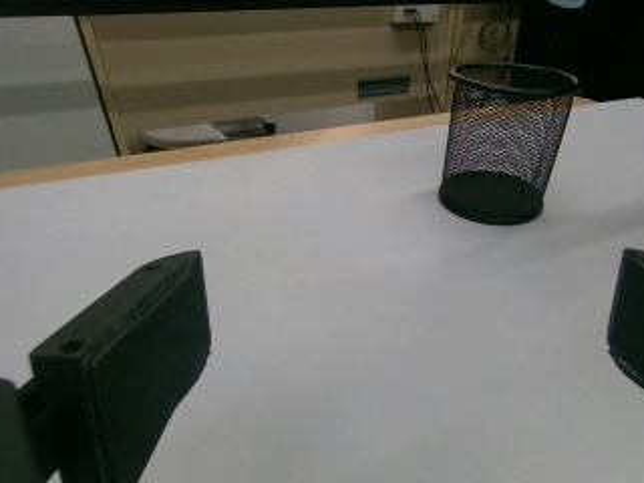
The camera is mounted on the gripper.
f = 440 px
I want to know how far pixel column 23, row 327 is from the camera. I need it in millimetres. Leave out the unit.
245
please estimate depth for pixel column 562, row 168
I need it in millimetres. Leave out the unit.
397
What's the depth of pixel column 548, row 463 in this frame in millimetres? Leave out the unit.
164
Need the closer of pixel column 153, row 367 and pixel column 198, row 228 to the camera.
pixel column 153, row 367
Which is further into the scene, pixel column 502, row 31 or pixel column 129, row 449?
pixel column 502, row 31
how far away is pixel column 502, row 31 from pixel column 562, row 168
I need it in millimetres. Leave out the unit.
1450
